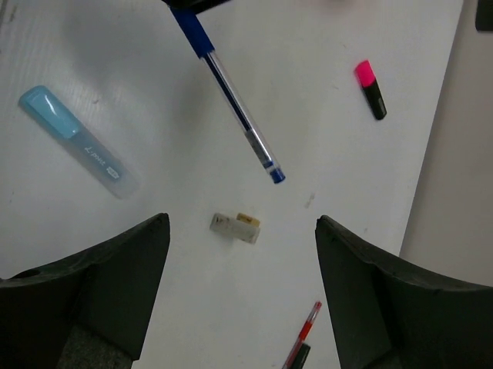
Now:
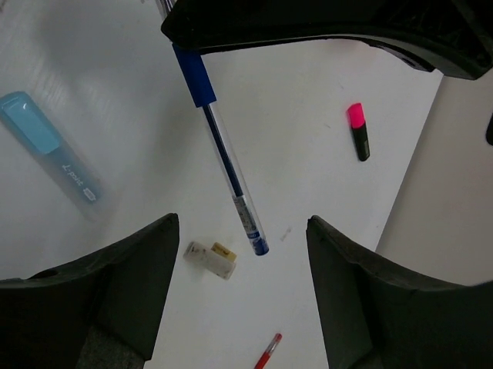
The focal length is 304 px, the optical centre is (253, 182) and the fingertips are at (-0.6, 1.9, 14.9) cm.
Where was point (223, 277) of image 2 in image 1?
[248, 241]
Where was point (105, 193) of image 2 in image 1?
[128, 171]
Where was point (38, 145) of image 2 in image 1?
[61, 131]
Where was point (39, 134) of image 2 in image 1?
[60, 120]
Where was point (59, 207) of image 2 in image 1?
[88, 187]
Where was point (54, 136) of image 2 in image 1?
[73, 122]
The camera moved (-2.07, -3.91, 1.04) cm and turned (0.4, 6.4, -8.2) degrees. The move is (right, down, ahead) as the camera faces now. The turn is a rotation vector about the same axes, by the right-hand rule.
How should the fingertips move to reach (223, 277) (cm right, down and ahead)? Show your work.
In image 1: (248, 241)
Lens distortion: small
Corrected for the turn = (248, 241) rotated by (-0.4, -6.4, 8.2) degrees = (205, 240)
Shift in y = 240 - 277 = -37 px
Pixels from centre = 240 - 182 = 58 px
Depth = (focal length * move down - pixels from centre * move ahead) / shift = (304 * (-3.91) - 58 * 1.04) / (-37) = (-1188.64 - 60.32) / (-37) = -1248.96 / (-37) = 33.8 cm
Right of the camera = (x - centre x) * depth / focal length = (223 - 253) * 33.8 / 304 = -3.3 cm
Down from the camera = (y - centre y) * depth / focal length = (277 - 182) * 33.8 / 304 = 10.6 cm
From the fingertips = (right, down, depth) - fingertips = (-3.3, 10.6, 33.8) - (-0.6, 1.9, 14.9) = (-2.7, 8.7, 18.9) cm
If I closed now, would that point be between the fingertips? no
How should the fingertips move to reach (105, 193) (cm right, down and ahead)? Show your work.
In image 1: (128, 171)
Lens distortion: small
Corrected for the turn = (128, 171) rotated by (-0.4, -6.4, 8.2) degrees = (89, 151)
Shift in y = 151 - 193 = -42 px
Pixels from centre = 151 - 182 = -31 px
Depth = (focal length * move down - pixels from centre * move ahead) / shift = (304 * (-3.91) - (-31) * 1.04) / (-42) = (-1188.64 - (-32.24)) / (-42) = -1156.4 / (-42) = 27.5 cm
Right of the camera = (x - centre x) * depth / focal length = (105 - 253) * 27.5 / 304 = -13.4 cm
Down from the camera = (y - centre y) * depth / focal length = (193 - 182) * 27.5 / 304 = 1.0 cm
From the fingertips = (right, down, depth) - fingertips = (-13.4, 1.0, 27.5) - (-0.6, 1.9, 14.9) = (-12.8, -0.9, 12.6) cm
If I closed now, would that point be between the fingertips? no
